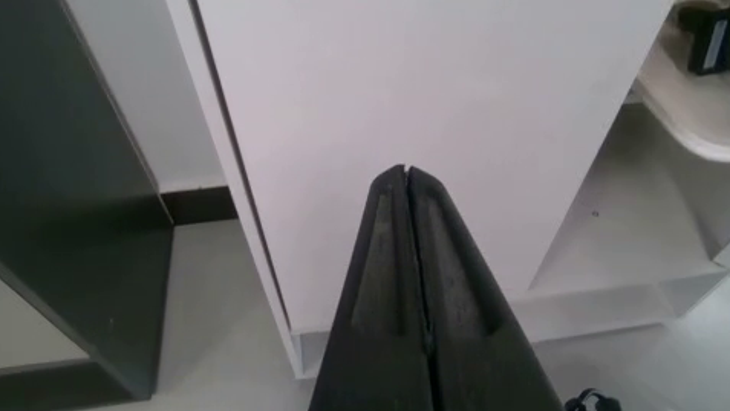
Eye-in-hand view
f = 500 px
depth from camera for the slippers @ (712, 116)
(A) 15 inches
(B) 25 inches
A

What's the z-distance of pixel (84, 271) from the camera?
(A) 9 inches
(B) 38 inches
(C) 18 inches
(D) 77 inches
C

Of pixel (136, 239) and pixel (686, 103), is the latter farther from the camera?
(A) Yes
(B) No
B

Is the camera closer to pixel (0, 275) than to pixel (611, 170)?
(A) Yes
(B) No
A

